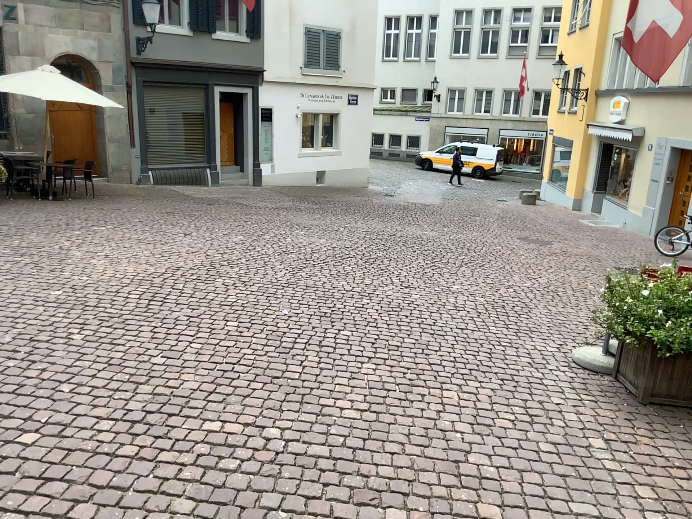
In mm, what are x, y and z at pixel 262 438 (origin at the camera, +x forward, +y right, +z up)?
(2893, -392, -894)

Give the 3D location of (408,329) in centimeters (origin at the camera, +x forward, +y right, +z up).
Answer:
(490, 58, -60)

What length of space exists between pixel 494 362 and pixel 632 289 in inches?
42.6

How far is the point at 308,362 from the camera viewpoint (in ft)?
13.0

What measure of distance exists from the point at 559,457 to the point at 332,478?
1227 millimetres

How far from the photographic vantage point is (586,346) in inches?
190

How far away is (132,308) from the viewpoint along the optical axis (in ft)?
15.7

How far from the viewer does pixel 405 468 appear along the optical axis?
2734 millimetres

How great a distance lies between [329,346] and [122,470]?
2041 millimetres

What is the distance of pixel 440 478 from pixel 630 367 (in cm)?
211

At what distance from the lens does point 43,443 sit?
2.66 metres

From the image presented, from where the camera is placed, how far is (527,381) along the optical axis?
157 inches

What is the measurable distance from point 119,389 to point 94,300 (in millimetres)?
1889

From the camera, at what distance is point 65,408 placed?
3.01 metres

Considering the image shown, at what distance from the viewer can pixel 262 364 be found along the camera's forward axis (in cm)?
385

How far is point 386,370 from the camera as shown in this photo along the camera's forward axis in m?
3.96

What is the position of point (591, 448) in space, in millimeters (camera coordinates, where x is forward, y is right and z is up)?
(3094, 1350, -1014)
